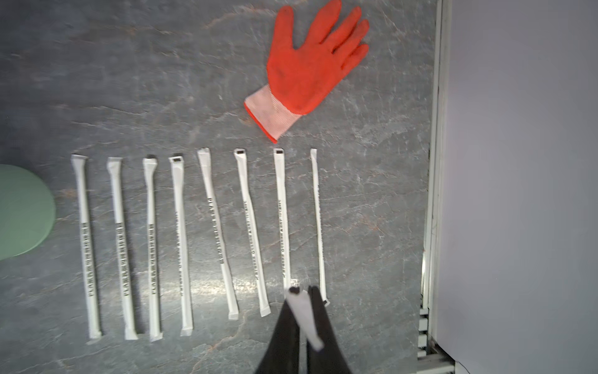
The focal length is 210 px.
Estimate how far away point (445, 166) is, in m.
0.396
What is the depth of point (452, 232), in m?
0.394
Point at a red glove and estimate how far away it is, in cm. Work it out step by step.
Position in the image: (306, 70)
Opposite edges: (247, 110), (338, 17)
Size in pixels = √((338 − 247)² + (110 − 17)²) = 130 px
True size ≈ 19.2 cm
Distance = focal length × true size / size in pixels = 210 × 19.2 / 130 = 31.0 cm
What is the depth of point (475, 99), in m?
0.342
